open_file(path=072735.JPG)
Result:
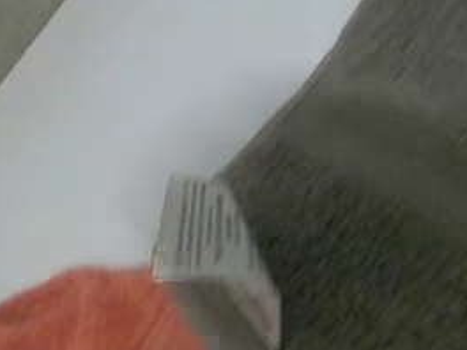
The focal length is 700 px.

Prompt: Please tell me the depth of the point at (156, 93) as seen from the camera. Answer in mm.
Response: about 364 millimetres

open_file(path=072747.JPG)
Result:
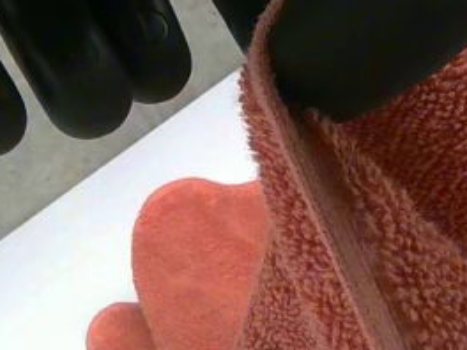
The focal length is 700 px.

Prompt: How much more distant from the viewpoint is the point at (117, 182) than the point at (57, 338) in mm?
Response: about 191 millimetres

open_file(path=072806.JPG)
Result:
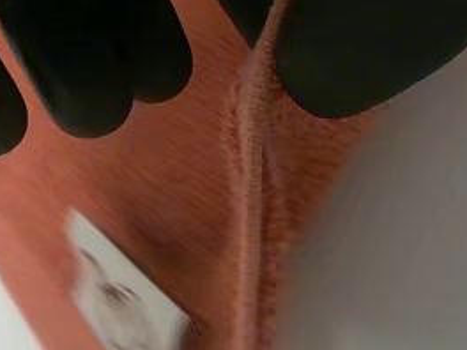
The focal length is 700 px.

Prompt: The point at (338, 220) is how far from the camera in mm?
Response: about 167 millimetres

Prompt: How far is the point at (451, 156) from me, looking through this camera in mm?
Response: about 158 millimetres

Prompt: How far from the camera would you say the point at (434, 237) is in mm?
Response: about 157 millimetres

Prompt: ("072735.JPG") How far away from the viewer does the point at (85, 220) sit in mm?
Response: about 342 millimetres

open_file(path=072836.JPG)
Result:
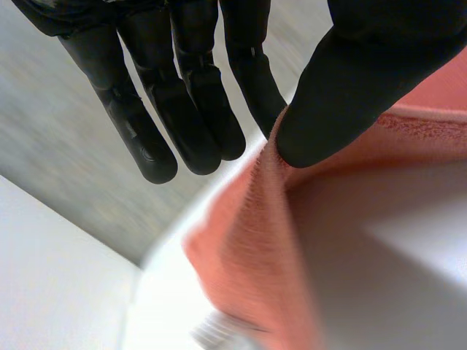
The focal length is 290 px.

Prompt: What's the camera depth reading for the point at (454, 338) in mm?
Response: about 139 millimetres

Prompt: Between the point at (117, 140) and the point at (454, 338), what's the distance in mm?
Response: about 586 millimetres

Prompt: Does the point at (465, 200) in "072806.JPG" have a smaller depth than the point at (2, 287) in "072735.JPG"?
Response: yes

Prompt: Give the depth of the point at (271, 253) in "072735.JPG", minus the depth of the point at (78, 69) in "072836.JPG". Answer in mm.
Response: -314 millimetres

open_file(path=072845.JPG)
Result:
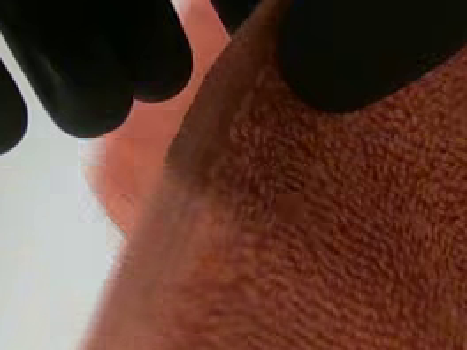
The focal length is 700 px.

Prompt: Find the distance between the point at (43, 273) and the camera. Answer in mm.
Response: about 365 millimetres

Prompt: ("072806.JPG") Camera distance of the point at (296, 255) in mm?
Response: about 171 millimetres

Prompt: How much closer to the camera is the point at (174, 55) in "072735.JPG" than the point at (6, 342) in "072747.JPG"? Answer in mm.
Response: 115 millimetres

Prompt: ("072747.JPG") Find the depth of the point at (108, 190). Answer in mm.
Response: about 651 millimetres

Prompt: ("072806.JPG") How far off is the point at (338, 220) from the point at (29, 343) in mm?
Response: about 106 millimetres

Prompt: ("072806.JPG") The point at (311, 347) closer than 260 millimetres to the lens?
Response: yes

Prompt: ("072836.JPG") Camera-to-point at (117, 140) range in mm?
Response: about 586 millimetres

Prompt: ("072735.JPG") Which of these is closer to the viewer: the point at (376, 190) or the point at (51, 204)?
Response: the point at (376, 190)

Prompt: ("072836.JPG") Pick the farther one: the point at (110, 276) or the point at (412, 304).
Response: the point at (110, 276)

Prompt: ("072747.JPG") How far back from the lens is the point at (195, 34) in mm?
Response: about 745 millimetres

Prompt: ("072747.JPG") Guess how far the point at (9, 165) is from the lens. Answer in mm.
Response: about 681 millimetres

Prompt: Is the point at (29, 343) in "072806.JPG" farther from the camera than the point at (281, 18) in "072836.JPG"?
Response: no

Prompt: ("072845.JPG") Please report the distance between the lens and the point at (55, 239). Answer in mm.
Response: about 369 millimetres

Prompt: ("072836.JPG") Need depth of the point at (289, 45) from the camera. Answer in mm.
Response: about 623 millimetres

